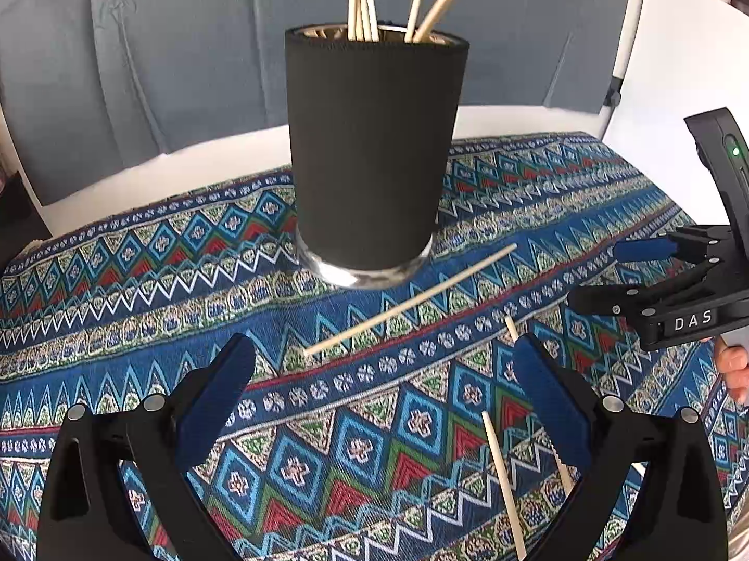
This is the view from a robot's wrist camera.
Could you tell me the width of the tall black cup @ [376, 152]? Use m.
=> 0.096 m
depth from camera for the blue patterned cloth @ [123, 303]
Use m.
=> 0.191 m
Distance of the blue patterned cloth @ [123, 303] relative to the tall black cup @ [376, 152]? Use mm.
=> 226 mm
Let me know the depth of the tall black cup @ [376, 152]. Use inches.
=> 6.4 in
